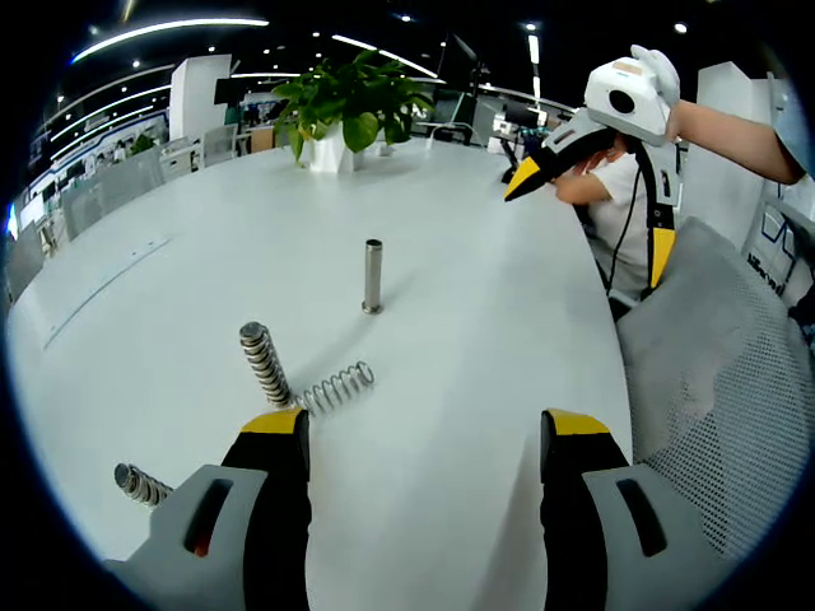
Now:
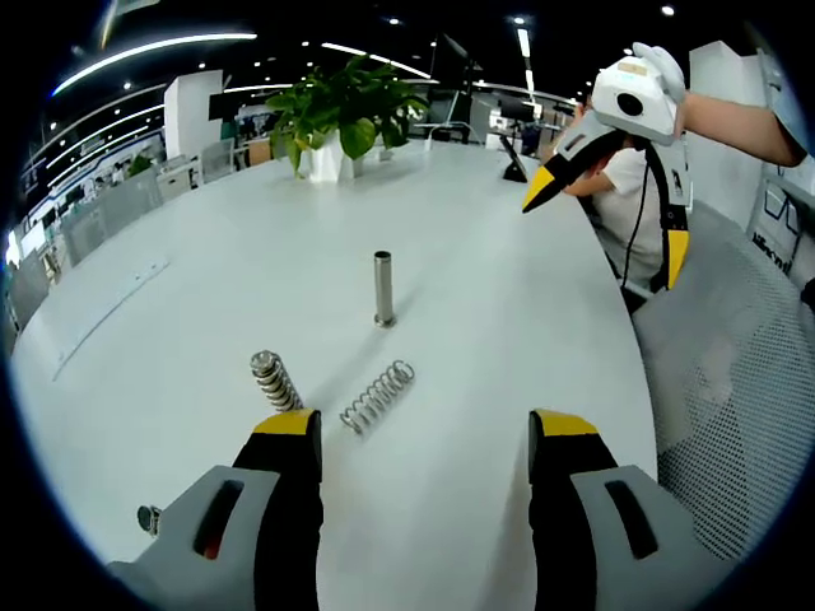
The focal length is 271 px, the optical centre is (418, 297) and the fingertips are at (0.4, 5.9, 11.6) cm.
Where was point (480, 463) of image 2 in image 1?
[472, 462]
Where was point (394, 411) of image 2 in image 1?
[378, 401]
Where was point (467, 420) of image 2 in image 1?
[449, 413]
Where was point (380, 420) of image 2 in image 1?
[364, 408]
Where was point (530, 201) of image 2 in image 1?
[513, 190]
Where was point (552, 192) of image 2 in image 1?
[536, 183]
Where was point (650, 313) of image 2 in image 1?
[633, 321]
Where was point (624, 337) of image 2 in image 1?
[607, 343]
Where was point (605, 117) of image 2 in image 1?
[597, 114]
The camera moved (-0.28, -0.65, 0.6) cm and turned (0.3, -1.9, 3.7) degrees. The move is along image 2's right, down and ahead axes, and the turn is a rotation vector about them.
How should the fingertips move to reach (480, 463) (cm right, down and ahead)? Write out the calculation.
In image 1: (472, 462)
Lens distortion: too large to triangulate
Depth: about 12.1 cm
Right of the camera: about 3.3 cm
Down from the camera: about 8.8 cm
From the fingertips = (right, down, depth) - fingertips = (3.3, 8.8, 12.1) - (0.4, 5.9, 11.6) = (2.9, 2.9, 0.5) cm
Would the fingertips close on that exact spot? no
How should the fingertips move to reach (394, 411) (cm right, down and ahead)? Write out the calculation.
In image 1: (378, 401)
Lens distortion: too large to triangulate
Depth: about 14.6 cm
Right of the camera: about -1.4 cm
Down from the camera: about 6.6 cm
From the fingertips = (right, down, depth) - fingertips = (-1.4, 6.6, 14.6) - (0.4, 5.9, 11.6) = (-1.8, 0.7, 3.0) cm
Would the fingertips close on that exact spot? no
